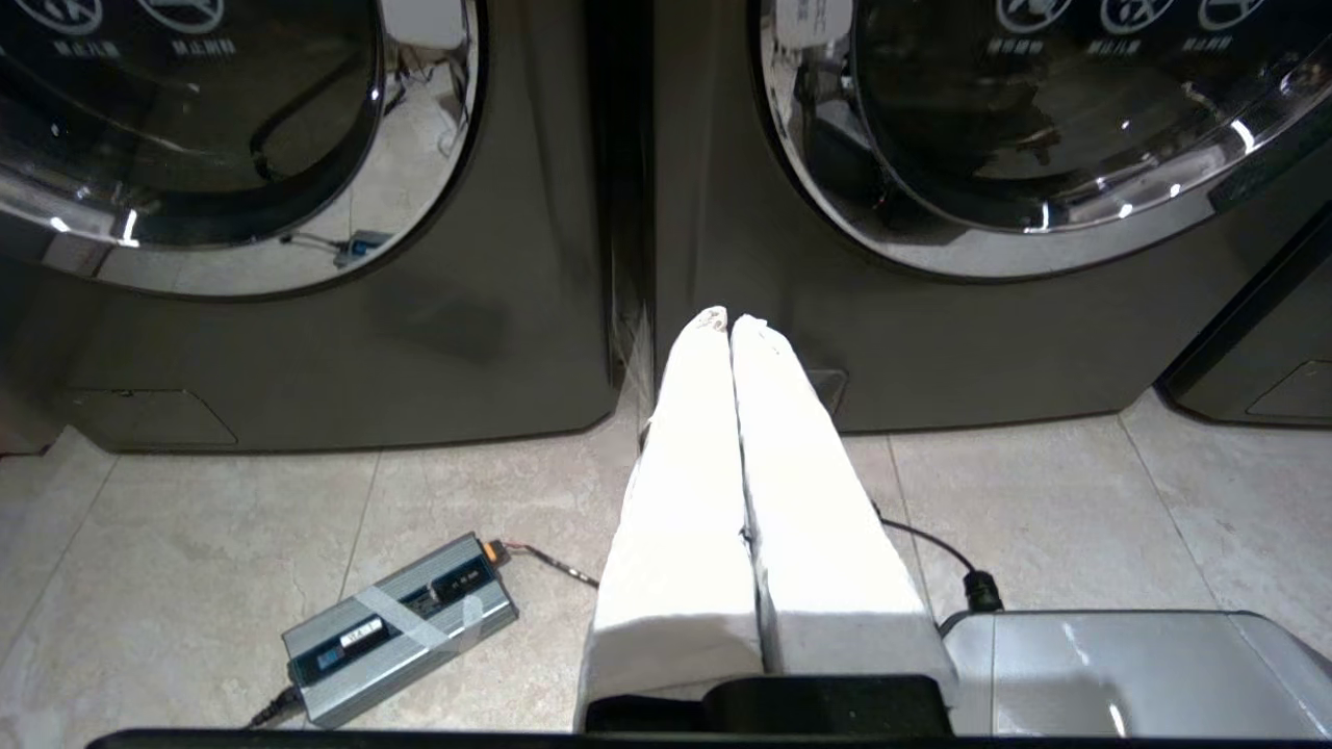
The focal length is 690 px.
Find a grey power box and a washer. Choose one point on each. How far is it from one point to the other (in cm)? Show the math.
Grey power box: pixel (437, 607), depth ≈ 70.7 cm
Washer: pixel (982, 185), depth ≈ 60.4 cm
Gap in the image plane ≈ 65.7 cm
Depth gap = 70.7 − 60.4 = 10.3 cm
Distance = √(gap in the image plane² + depth gap²) = √(65.7² + 10.3²) = 66.5 cm
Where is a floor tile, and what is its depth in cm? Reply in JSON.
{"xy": [1033, 492], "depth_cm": 86.3}
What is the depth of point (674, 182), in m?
0.595
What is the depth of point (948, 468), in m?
0.883
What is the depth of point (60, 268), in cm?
58.8
